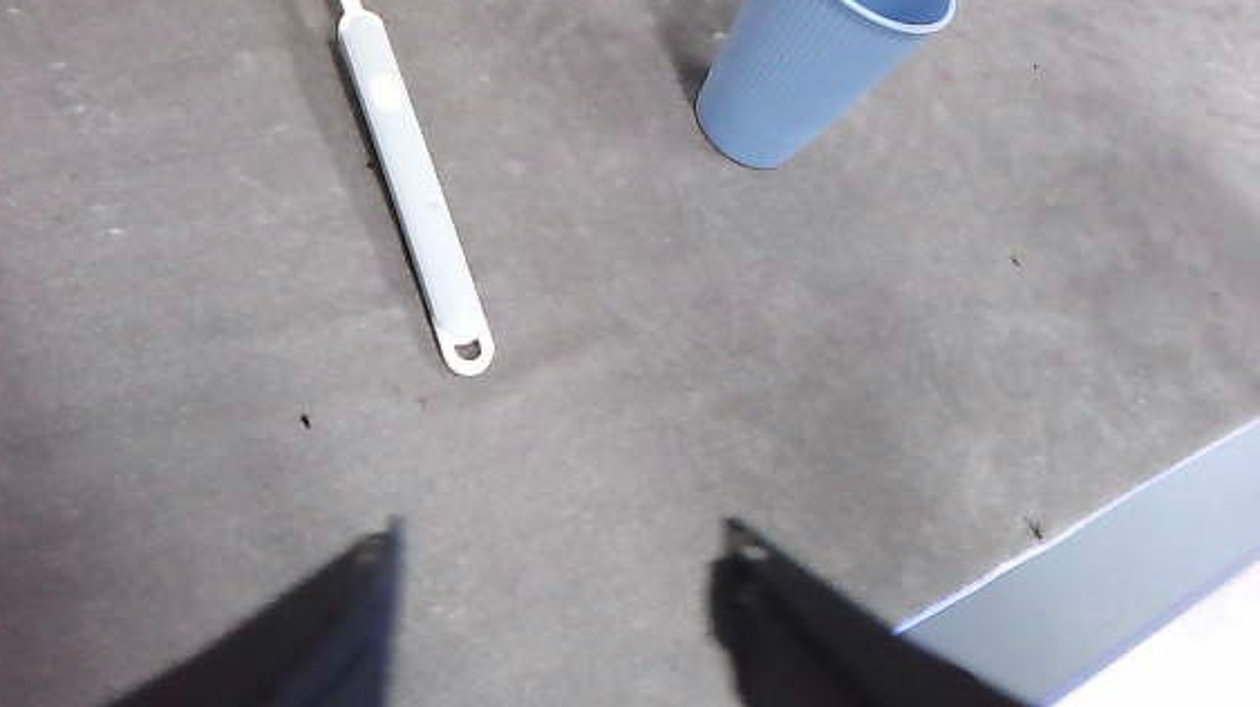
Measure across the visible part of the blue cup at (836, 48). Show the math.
Actual size ≈ 7.0 cm
Edge pixels: (745, 3), (887, 73)
Size in pixels = √((887 - 745)² + (73 - 3)²) = 158 px
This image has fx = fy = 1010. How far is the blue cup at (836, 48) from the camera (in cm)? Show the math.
Distance = focal length · actual size / size in pixels = 1010 · 7.0 / 158 = 44.7 cm
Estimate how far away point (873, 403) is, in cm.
45.2
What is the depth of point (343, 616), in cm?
10.4
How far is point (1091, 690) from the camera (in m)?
0.421
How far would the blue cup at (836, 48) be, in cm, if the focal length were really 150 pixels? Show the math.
Distance = focal length · actual size / size in pixels = 150 · 7.0 / 158 = 6.6 cm
